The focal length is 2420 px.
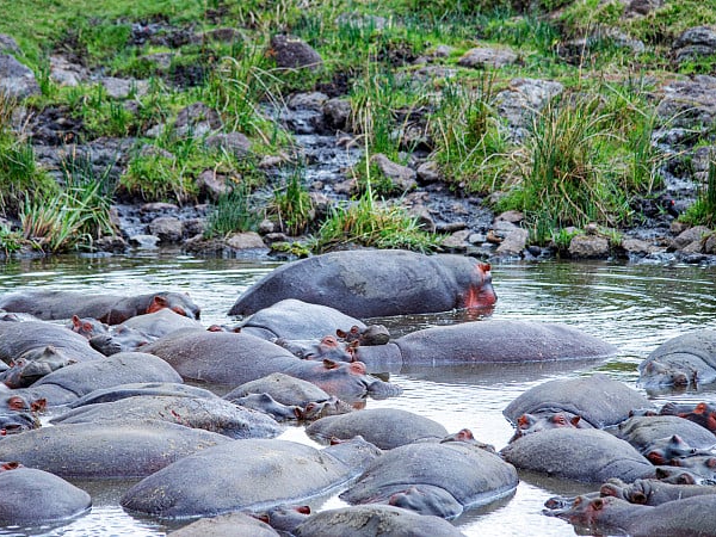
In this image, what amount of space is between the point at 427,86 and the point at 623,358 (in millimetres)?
18999

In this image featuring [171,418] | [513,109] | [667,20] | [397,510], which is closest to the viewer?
[397,510]

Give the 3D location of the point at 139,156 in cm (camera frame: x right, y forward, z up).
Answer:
(-263, 2903, 134)

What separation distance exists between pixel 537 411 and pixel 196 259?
13706 millimetres

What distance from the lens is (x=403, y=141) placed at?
101 feet

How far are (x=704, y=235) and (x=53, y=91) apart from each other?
12.7 metres

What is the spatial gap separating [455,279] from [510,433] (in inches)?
304

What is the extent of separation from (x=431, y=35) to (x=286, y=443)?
29460 mm

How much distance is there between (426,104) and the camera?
1272 inches

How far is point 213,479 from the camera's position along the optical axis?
28.0 ft

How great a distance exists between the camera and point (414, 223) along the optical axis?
25188 mm

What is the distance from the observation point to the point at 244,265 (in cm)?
2339

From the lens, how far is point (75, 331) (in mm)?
14720

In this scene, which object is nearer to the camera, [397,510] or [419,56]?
[397,510]

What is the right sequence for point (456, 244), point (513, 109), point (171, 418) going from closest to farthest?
point (171, 418)
point (456, 244)
point (513, 109)

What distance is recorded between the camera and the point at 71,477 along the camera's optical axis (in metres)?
9.25

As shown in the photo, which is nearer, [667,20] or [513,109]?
[513,109]

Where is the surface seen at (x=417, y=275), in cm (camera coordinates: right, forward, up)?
(45, 1834, -5)

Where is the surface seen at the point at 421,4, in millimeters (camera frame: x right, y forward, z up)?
(1129, 42811, 4674)

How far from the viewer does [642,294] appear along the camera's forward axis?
764 inches

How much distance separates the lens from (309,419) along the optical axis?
11.3 meters

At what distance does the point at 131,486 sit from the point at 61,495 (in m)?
0.77

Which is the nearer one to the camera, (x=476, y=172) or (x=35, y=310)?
(x=35, y=310)
